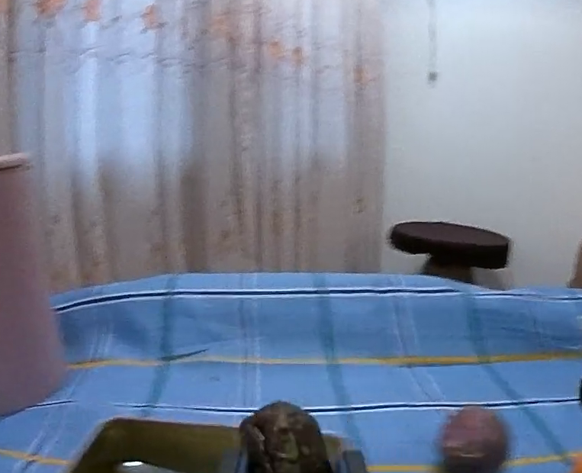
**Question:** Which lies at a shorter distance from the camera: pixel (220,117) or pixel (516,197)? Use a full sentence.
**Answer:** The nearer to the camera, of pixel (220,117) and pixel (516,197), is pixel (220,117).

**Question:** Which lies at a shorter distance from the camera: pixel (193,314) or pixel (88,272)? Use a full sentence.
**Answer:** The nearer to the camera, of pixel (193,314) and pixel (88,272), is pixel (193,314).

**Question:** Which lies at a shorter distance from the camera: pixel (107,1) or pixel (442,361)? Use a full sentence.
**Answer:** The nearer to the camera, of pixel (107,1) and pixel (442,361), is pixel (442,361).

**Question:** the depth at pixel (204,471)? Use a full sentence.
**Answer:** From the viewpoint of this photo, pixel (204,471) is 10.0 in away.

